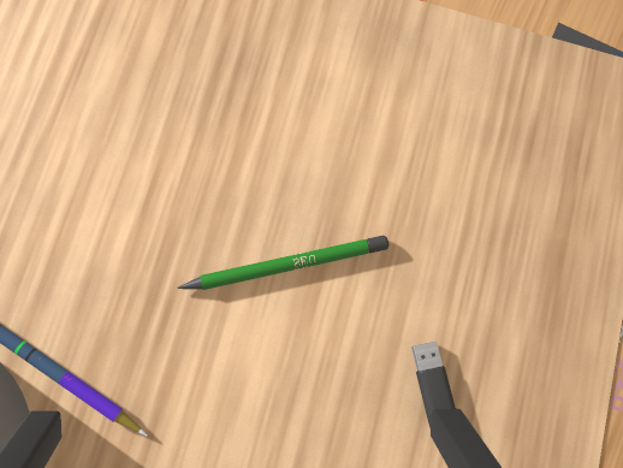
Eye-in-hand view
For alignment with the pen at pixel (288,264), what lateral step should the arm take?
0.8 in right
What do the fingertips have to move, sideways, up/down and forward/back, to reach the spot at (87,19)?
3.5 in left; 5.5 in up; 7.3 in forward
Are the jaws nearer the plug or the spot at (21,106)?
The plug
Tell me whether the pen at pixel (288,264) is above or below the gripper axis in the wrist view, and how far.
0.5 in up
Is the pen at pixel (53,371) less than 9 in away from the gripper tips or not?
Yes
